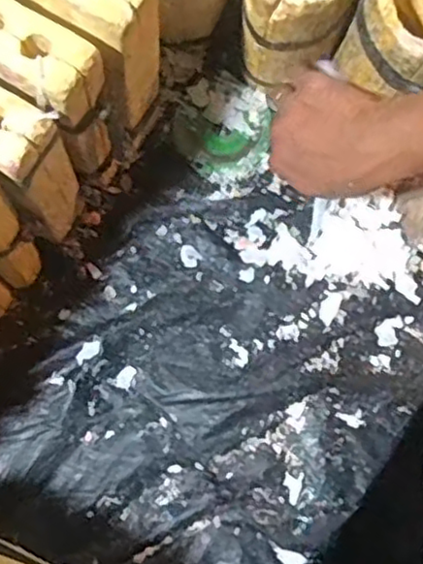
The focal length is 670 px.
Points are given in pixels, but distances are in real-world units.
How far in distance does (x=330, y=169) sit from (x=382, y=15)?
0.400 ft

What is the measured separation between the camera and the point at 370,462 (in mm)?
602

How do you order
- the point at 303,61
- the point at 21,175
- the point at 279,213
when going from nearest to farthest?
the point at 21,175, the point at 303,61, the point at 279,213

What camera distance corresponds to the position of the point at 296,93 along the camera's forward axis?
21.12 inches

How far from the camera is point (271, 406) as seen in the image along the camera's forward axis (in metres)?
0.605

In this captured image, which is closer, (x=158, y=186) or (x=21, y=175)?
(x=21, y=175)

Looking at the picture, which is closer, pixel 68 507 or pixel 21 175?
pixel 21 175

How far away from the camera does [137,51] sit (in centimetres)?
48.8

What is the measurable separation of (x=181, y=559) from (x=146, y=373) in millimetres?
160

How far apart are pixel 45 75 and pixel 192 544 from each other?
1.317 feet

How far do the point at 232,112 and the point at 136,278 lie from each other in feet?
0.607

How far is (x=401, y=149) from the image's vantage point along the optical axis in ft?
1.557

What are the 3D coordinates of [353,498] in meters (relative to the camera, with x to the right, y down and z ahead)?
(0.122, 0.186, 0.595)

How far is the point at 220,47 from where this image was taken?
2.104 ft

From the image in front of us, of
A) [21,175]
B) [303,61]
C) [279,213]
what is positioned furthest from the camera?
[279,213]

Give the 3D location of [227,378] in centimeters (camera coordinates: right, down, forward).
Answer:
(1.4, 8.6, 60.8)

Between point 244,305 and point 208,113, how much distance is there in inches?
7.45

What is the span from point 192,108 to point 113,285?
0.188 meters

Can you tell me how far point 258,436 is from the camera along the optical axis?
0.603 meters

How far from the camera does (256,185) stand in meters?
0.638

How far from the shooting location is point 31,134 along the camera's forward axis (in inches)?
17.09

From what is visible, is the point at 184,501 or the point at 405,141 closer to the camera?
the point at 405,141

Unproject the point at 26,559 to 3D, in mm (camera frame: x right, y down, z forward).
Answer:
(-153, 230, 564)
